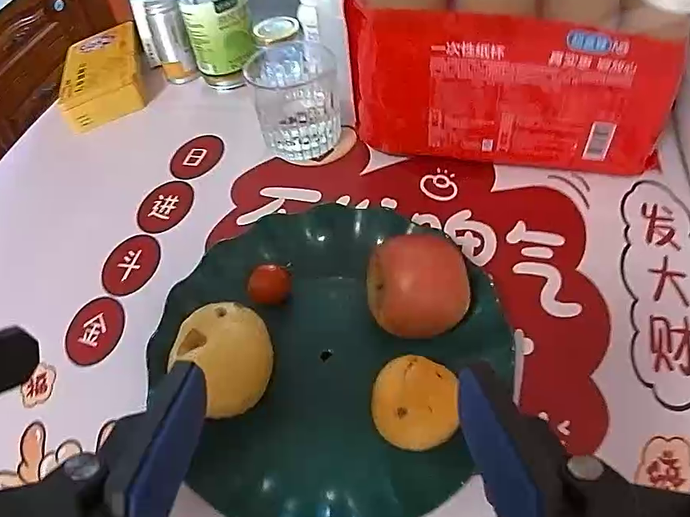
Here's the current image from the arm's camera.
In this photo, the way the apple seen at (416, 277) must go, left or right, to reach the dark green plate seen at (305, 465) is left.
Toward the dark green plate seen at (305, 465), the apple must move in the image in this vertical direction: down.
